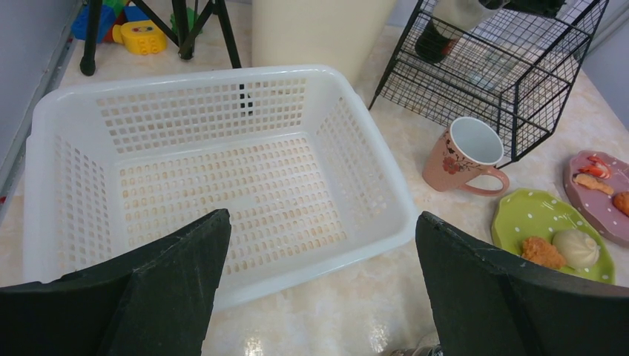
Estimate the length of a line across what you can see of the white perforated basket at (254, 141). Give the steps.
Real size ≈ 35.1 cm
Edge pixels: (25, 205), (401, 175)
Size in the image = √((401 − 25)² + (205 − 175)²) = 377 px
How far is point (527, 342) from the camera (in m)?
0.069
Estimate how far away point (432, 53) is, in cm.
59.6
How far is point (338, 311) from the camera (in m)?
0.380
